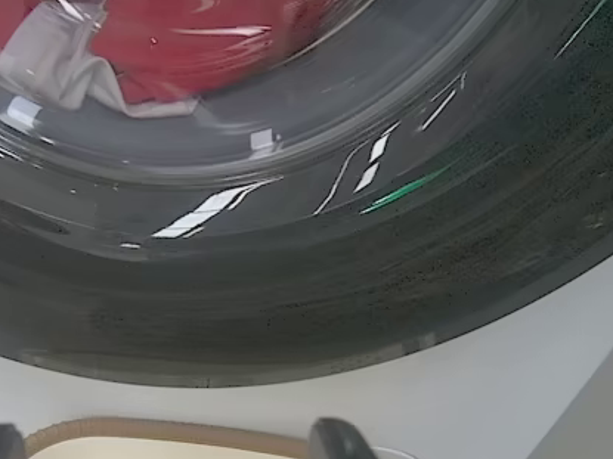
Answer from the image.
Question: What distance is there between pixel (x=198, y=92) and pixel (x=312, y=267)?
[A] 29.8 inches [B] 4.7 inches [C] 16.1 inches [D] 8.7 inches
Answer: B

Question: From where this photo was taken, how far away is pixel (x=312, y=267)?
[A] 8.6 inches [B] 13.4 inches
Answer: B

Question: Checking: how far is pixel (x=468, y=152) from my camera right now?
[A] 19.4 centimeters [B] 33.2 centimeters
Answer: B

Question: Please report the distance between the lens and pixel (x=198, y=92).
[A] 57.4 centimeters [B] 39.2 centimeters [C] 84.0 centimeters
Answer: B

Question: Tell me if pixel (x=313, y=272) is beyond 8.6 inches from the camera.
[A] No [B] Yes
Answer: B

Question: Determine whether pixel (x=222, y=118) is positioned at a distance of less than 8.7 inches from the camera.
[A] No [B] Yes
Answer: A

